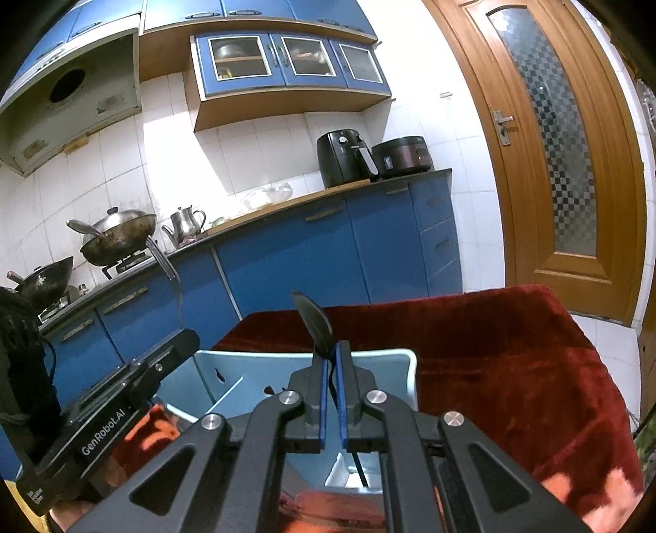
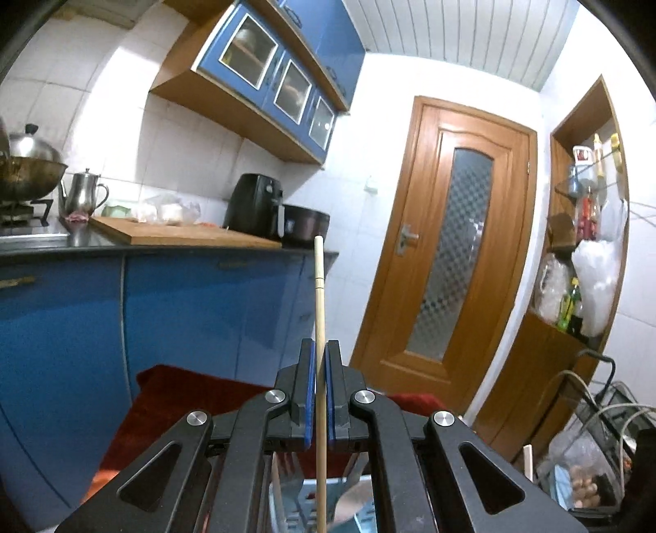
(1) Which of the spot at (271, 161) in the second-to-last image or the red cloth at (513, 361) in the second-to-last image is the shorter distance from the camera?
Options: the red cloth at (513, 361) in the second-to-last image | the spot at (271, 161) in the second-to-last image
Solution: the red cloth at (513, 361) in the second-to-last image
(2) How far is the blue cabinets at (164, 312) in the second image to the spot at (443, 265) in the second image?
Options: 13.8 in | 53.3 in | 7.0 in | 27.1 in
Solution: 53.3 in
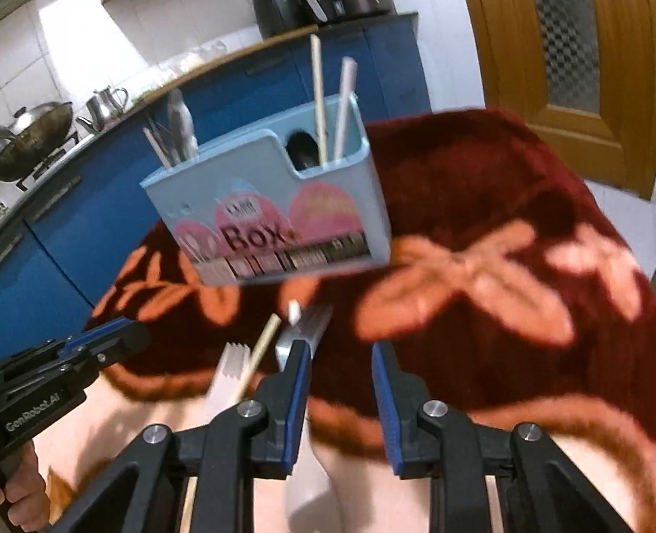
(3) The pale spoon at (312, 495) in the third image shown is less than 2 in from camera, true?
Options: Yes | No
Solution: No
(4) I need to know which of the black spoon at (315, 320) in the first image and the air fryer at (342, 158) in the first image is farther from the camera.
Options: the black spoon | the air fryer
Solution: the air fryer
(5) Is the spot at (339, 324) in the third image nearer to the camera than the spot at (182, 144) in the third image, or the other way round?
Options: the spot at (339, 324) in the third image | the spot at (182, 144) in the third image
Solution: the spot at (339, 324) in the third image
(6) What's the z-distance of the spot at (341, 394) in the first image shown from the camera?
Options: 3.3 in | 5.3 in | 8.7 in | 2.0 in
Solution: 3.3 in
